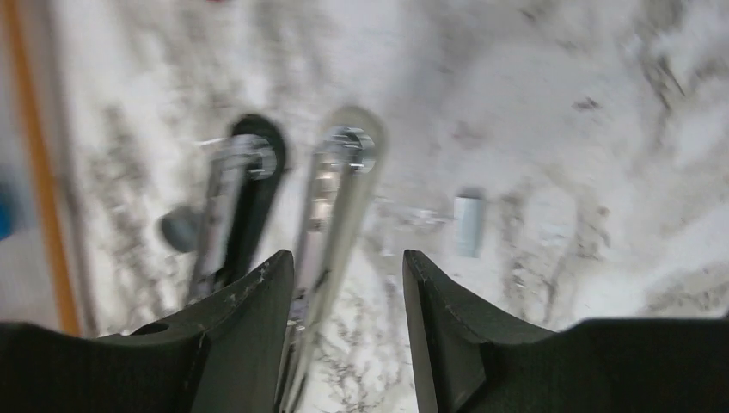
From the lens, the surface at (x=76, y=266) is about 35.2 cm away.
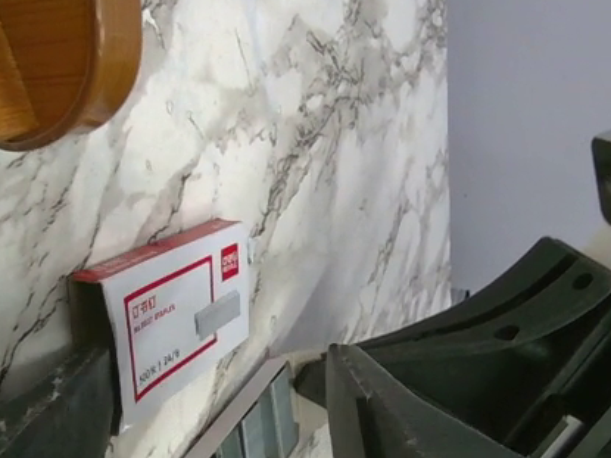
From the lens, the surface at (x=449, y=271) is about 65.5 cm away.
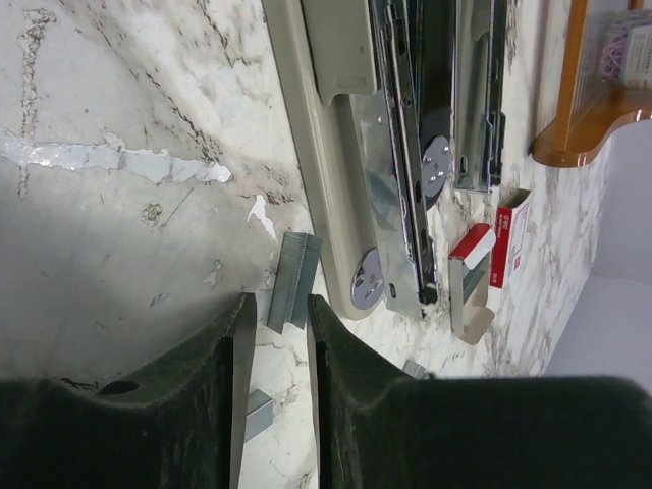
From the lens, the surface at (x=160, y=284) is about 12.3 cm away.
